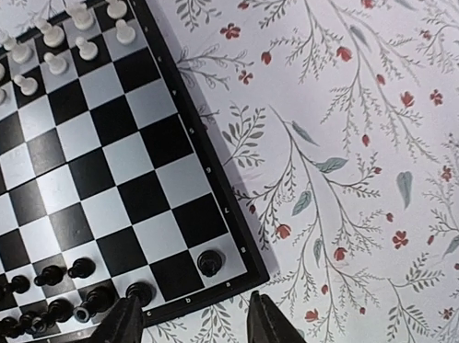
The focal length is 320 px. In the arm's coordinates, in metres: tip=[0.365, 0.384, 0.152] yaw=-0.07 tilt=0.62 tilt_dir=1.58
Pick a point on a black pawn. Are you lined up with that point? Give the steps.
Black pawn: at (210, 259)
Where the gripper would land if lowered straight down: (203, 253)
Error right in the image ≈ 0.005 m
Error up in the image ≈ -0.005 m
Image right, in the arm's axes = (cos(yaw), sin(yaw)) = (cos(-0.07), sin(-0.07)) = (0.998, -0.070)
Image up, in the arm's axes = (-sin(yaw), cos(yaw)) = (0.070, 0.998)
Move = error right × image right + error up × image up = 0.005 × (0.998, -0.070) + (-0.005) × (0.070, 0.998) = (0.005, -0.005) m
Target = tip + move = (0.365, 0.384) + (0.005, -0.005) = (0.370, 0.379) m
Length of the move = √(0.005² + (-0.005)²) = 0.007 m
Lined up (within 0.02 m)? 0.007 < 0.02, so yes
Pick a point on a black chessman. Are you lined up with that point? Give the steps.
Black chessman: at (100, 299)
Where the gripper would land if lowered straight down: (203, 253)
Error right in the image ≈ -0.077 m
Error up in the image ≈ -0.035 m
Image right, in the arm's axes = (cos(yaw), sin(yaw)) = (cos(-0.07), sin(-0.07)) = (0.998, -0.070)
Image up, in the arm's axes = (-sin(yaw), cos(yaw)) = (0.070, 0.998)
Move = error right × image right + error up × image up = -0.077 × (0.998, -0.070) + (-0.035) × (0.070, 0.998) = (-0.079, -0.030) m
Target = tip + move = (0.365, 0.384) + (-0.079, -0.030) = (0.286, 0.354) m
Length of the move = √((-0.079)² + (-0.030)²) = 0.085 m
Lined up (within 0.02 m)? 0.085 ≥ 0.02, so no
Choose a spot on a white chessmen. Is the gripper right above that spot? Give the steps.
White chessmen: at (52, 32)
Where the gripper would land if lowered straight down: (203, 253)
Error right in the image ≈ -0.124 m
Error up in the image ≈ 0.184 m
Image right, in the arm's axes = (cos(yaw), sin(yaw)) = (cos(-0.07), sin(-0.07)) = (0.998, -0.070)
Image up, in the arm's axes = (-sin(yaw), cos(yaw)) = (0.070, 0.998)
Move = error right × image right + error up × image up = -0.124 × (0.998, -0.070) + 0.184 × (0.070, 0.998) = (-0.111, 0.192) m
Target = tip + move = (0.365, 0.384) + (-0.111, 0.192) = (0.254, 0.576) m
Length of the move = √((-0.111)² + 0.192²) = 0.222 m
Lined up (within 0.02 m)? 0.222 ≥ 0.02, so no
